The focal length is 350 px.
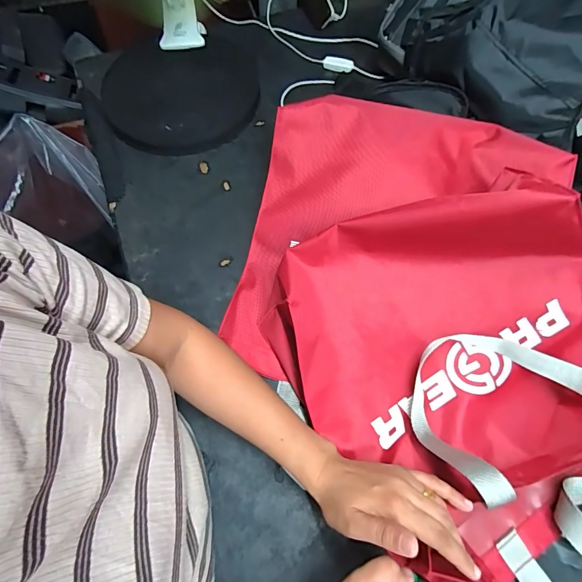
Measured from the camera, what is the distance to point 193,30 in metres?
0.675

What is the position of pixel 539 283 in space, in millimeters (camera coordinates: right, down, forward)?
(300, -9, 431)

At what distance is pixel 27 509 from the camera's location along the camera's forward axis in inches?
6.66

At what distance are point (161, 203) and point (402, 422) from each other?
1.520 feet

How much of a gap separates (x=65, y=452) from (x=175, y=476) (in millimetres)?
88

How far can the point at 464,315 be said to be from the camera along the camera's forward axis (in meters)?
0.437

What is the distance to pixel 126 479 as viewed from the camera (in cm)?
22.2

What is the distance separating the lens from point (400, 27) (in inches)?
24.90

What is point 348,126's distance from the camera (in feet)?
1.587

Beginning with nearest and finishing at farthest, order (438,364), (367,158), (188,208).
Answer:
(438,364) < (367,158) < (188,208)

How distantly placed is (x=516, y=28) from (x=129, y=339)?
2.063ft

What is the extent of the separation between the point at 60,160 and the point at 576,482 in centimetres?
85.0

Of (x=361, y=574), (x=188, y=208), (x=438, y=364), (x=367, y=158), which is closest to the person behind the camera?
(x=361, y=574)

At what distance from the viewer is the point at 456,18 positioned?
0.536 m

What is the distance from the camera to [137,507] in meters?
0.222

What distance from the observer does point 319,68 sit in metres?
0.704

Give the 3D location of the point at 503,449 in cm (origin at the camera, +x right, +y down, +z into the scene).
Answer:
(23.8, 17.7, 39.9)

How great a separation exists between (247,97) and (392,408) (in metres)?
0.614

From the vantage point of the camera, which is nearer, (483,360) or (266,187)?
(483,360)

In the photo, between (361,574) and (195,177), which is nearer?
(361,574)

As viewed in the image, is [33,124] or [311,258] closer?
[311,258]

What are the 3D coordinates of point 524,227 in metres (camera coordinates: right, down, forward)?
(0.233, -0.064, 0.356)

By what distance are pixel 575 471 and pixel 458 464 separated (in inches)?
6.20
